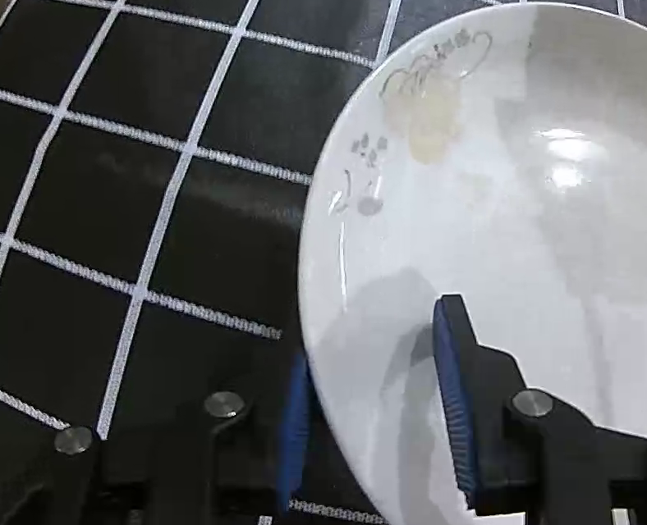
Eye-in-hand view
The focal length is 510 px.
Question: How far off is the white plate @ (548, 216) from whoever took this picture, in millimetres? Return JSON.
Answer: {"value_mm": 137}

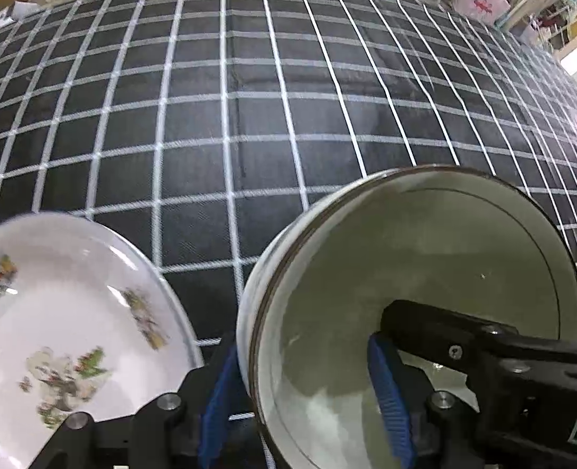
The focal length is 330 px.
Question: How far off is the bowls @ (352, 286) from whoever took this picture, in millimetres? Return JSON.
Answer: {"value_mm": 108}

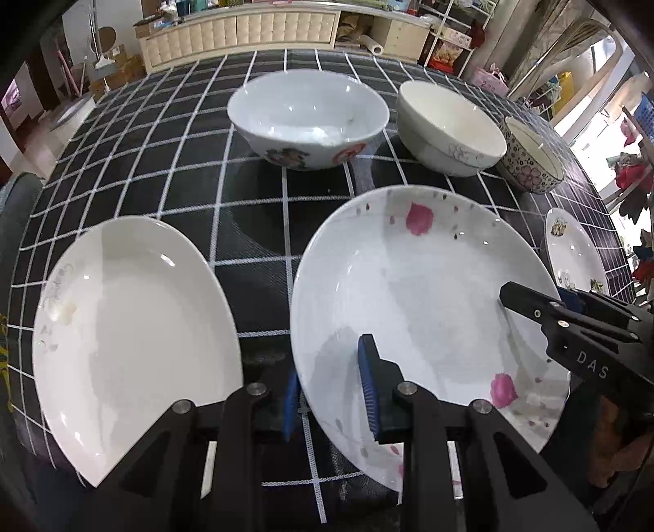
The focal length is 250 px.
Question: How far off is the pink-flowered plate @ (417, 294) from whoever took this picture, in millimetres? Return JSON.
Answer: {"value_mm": 143}

